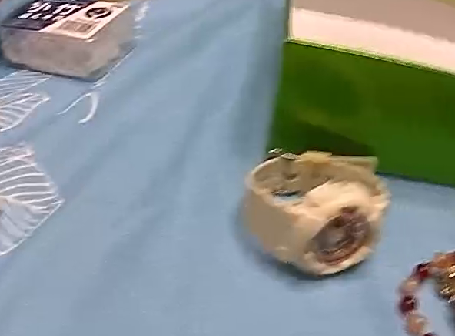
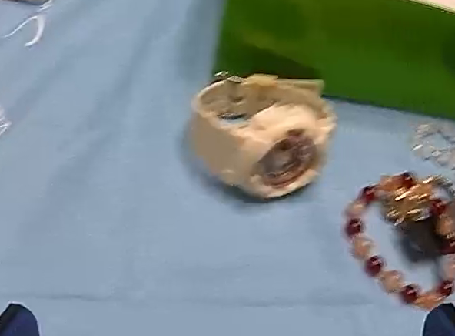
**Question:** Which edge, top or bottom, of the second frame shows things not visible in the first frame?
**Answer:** bottom

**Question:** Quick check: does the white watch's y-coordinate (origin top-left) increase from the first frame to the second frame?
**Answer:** no

